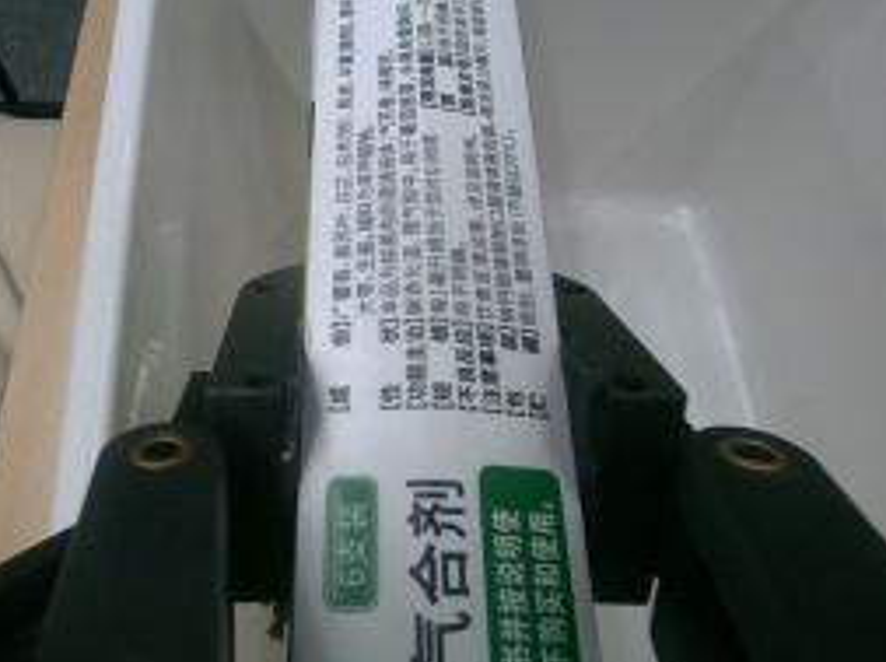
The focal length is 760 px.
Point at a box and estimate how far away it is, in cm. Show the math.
Position in the image: (425, 229)
Endpoints: (306, 297), (558, 297)
Span in pixels = 558 - 306 = 252 px
True span ≈ 2.9 cm
Depth = focal length · true span / span in pixels = 760 · 2.9 / 252 = 8.7 cm
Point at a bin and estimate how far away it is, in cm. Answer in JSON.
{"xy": [824, 194], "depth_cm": 21.0}
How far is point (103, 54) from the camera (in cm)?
30.7
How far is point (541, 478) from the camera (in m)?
0.07
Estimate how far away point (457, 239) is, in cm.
8.9
